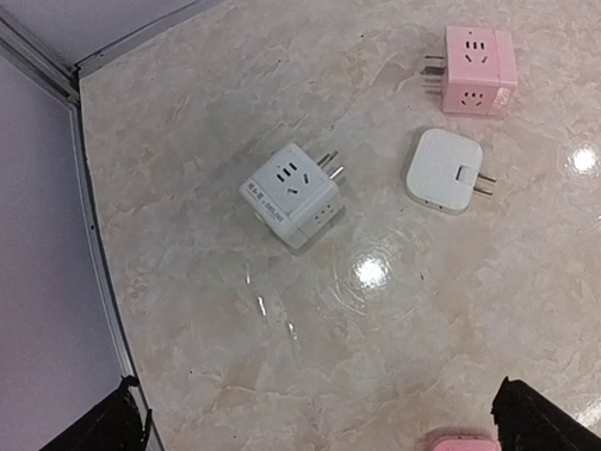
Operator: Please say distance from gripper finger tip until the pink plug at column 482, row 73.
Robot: The distance from the fingertips to the pink plug at column 482, row 73 is 298 mm.
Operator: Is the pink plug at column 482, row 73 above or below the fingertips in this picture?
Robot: In the picture, the pink plug at column 482, row 73 is above the fingertips.
